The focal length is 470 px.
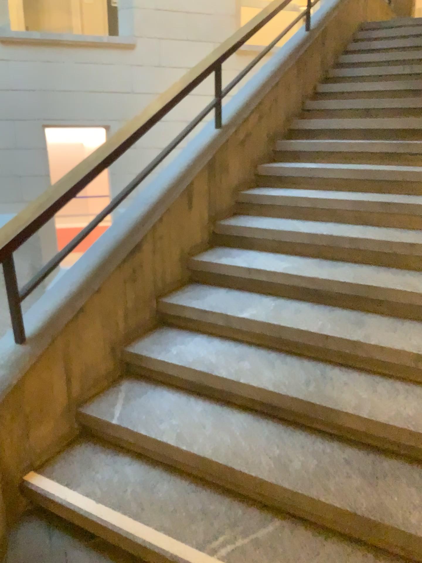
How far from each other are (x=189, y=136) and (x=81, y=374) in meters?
1.51

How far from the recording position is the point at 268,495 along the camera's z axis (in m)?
1.69

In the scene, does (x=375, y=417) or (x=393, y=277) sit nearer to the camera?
(x=375, y=417)

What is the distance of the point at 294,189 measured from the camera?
317 cm

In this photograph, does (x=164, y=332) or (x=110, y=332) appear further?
(x=164, y=332)

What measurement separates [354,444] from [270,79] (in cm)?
280

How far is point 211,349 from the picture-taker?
2297 millimetres

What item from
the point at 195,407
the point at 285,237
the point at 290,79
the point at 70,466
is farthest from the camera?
the point at 290,79

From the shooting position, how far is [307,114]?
161 inches

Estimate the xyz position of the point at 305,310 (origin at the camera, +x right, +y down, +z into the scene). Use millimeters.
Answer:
(471, 171, 2332)

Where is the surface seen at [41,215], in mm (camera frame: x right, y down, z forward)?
(-668, -237, 1878)

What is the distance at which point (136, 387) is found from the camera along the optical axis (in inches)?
88.6

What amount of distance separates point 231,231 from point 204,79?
93cm

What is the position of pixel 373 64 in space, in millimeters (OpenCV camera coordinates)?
(1585, -2048, 4582)

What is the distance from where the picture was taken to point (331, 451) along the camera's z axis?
1.80 m

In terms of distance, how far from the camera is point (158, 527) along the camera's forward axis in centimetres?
164

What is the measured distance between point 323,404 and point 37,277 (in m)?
1.32

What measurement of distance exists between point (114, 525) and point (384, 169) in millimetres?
2645

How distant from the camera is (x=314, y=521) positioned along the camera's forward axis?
1.63 m

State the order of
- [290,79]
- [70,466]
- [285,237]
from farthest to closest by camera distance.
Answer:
1. [290,79]
2. [285,237]
3. [70,466]

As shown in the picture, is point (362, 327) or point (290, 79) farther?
point (290, 79)

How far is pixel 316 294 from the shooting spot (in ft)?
7.93

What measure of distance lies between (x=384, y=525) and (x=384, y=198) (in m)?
1.98
